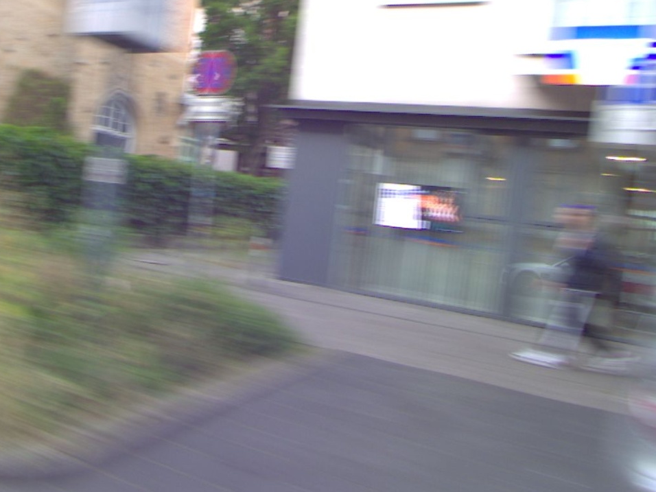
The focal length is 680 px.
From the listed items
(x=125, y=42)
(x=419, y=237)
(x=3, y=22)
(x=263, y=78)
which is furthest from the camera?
(x=263, y=78)

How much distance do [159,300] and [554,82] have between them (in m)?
5.88

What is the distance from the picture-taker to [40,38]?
15742 mm

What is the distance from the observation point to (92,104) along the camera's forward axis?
16999mm

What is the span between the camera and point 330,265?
11.9 metres

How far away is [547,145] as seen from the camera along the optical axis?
1079cm

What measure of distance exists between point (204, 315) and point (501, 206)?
5888 millimetres

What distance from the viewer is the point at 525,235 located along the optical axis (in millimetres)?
10680

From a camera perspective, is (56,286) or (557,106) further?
(557,106)

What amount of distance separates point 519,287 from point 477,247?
34.3 inches

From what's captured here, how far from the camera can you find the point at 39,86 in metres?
15.8

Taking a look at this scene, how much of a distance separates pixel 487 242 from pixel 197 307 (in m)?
6.08

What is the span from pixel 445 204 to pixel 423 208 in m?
0.37

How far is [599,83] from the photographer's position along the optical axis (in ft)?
29.0

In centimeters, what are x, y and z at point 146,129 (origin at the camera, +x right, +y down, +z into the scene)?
(-530, -326, 1918)

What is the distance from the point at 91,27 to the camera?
5463 millimetres

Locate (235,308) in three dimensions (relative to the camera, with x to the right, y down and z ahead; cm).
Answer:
(-92, 59, 661)

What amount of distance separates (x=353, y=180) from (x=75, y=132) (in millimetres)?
7345

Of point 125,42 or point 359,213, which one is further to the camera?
point 359,213

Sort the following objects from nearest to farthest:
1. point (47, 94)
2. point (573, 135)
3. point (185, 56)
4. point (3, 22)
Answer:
point (573, 135) → point (3, 22) → point (47, 94) → point (185, 56)

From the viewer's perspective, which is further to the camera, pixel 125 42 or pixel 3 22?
pixel 3 22

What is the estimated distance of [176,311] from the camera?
20.7ft

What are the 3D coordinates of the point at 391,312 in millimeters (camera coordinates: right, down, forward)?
(906, 930, 10139)
